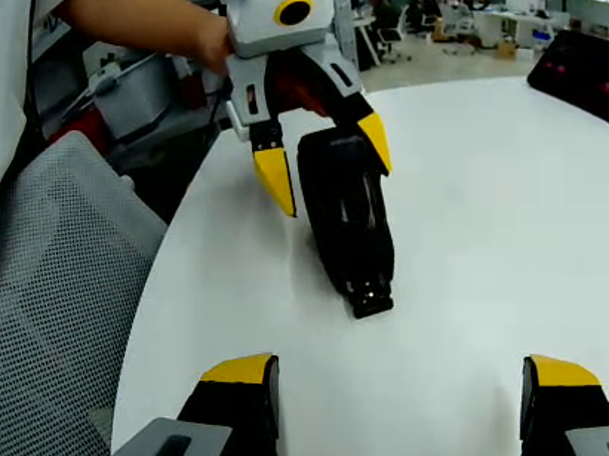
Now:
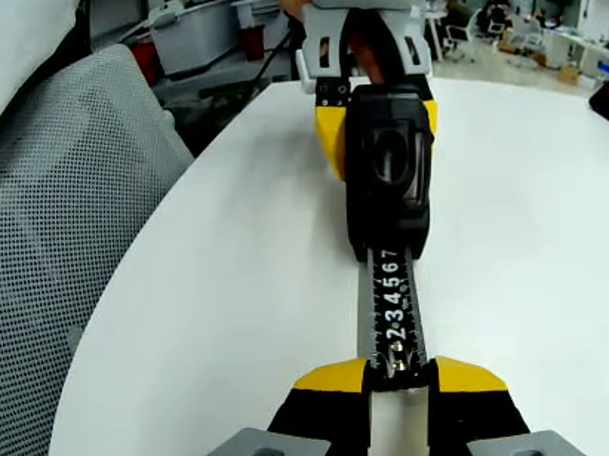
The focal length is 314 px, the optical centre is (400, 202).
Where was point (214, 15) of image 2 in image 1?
[151, 70]
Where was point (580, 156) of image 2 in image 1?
[525, 137]
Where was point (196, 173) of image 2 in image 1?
[172, 239]
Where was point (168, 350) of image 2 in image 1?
hidden
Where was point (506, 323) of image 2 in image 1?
[482, 314]
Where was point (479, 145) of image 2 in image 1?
[426, 151]
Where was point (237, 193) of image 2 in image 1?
[214, 249]
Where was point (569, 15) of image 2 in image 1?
out of view
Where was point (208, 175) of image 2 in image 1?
[182, 237]
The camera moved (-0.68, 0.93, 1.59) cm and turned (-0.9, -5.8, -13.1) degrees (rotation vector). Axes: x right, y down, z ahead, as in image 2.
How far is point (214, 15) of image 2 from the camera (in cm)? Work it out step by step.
In image 1: (151, 70)
Lens distortion: too large to triangulate
Estimated depth ≈ 87.6 cm
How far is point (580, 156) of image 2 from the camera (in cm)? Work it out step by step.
In image 1: (525, 137)
Lens distortion: too large to triangulate
Estimated depth ≈ 30.2 cm
